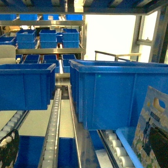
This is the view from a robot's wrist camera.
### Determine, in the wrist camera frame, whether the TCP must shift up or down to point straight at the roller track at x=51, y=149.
Needs to go down.

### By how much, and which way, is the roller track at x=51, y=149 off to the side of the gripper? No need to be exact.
Roughly 2in left for the roller track at x=51, y=149.

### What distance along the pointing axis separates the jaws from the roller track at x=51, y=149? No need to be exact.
8in more.

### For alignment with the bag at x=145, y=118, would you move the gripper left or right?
Right.

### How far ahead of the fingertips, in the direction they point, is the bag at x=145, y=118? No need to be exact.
About 7in.

